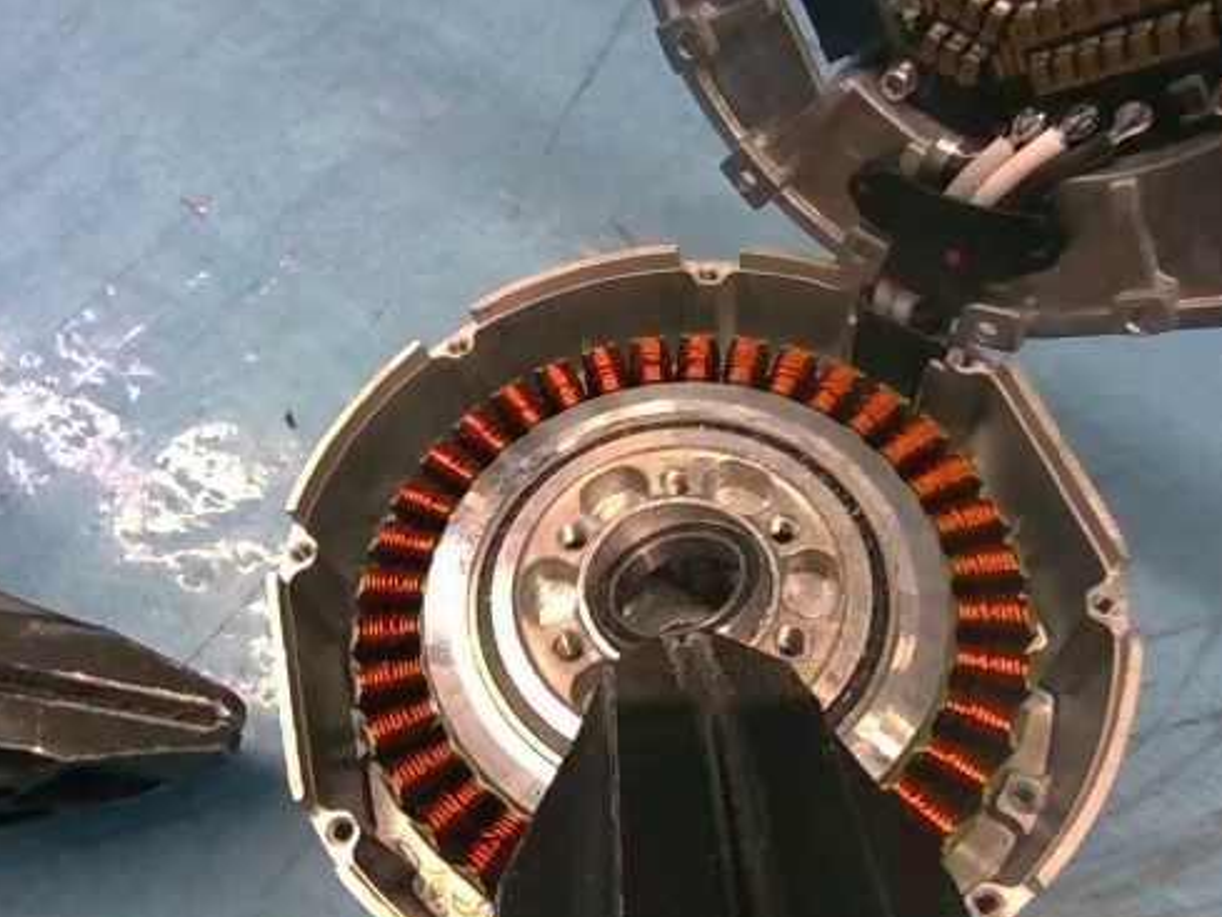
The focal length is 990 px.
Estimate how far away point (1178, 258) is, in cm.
9.6
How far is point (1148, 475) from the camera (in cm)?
14.6
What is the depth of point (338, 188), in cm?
19.6
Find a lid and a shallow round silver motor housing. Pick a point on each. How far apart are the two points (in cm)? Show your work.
Lid: pixel (1198, 86), depth: about 8.9 cm
Shallow round silver motor housing: pixel (765, 515), depth: about 11.8 cm
Difference in the image plane: about 5.1 cm
Depth difference = 11.8 - 8.9 = 2.9 cm
Distance = sqrt(difference in the image plane^2 + depth difference^2) = sqrt(5.1^2 + 2.9^2) = 5.9 cm
